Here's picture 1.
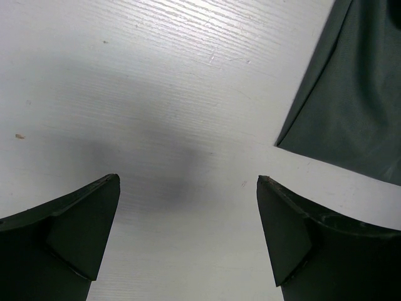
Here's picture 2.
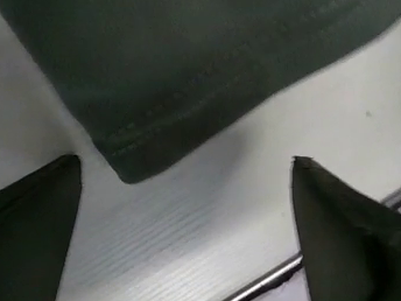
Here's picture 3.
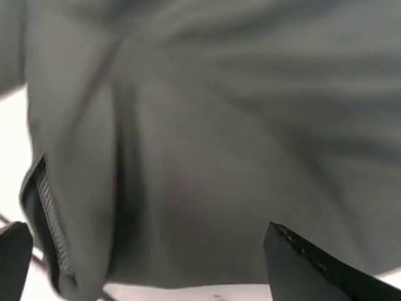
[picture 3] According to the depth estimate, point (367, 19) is 6in from the camera.
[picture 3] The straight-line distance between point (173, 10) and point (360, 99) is 3in.
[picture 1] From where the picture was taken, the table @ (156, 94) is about 8in away.
